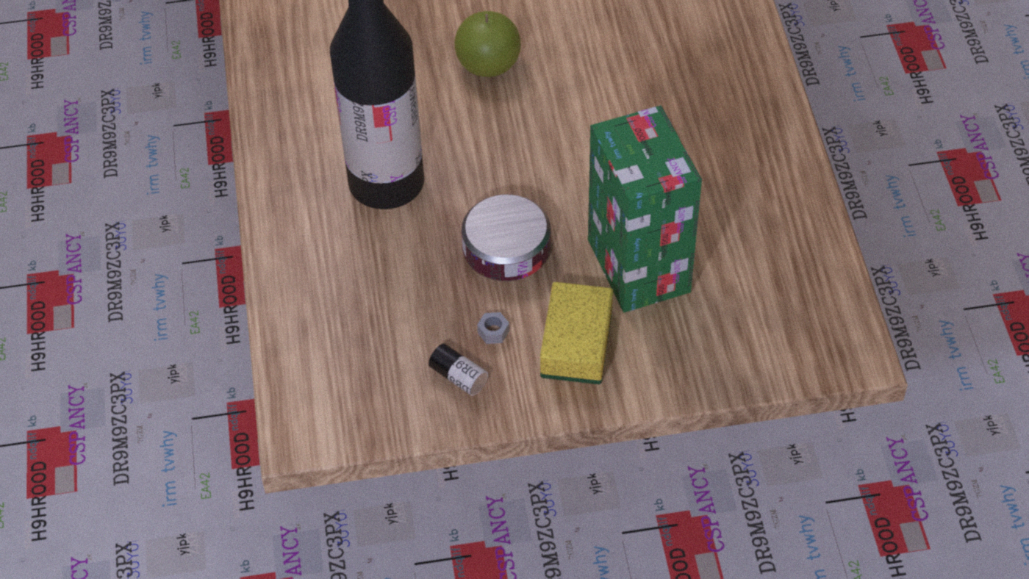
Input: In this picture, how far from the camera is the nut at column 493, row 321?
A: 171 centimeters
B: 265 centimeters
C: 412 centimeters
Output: A: 171 centimeters
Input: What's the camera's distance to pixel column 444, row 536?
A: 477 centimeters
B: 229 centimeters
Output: B: 229 centimeters
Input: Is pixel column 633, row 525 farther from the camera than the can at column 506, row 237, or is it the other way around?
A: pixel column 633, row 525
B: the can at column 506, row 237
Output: A: pixel column 633, row 525
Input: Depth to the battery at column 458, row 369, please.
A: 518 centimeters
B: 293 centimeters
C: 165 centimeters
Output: C: 165 centimeters
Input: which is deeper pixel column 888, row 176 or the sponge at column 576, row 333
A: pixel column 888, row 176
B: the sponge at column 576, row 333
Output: A: pixel column 888, row 176
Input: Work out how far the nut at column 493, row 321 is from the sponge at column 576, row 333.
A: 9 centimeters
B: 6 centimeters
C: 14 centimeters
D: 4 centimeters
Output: A: 9 centimeters
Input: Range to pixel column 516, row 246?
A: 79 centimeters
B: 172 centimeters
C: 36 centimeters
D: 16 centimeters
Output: B: 172 centimeters
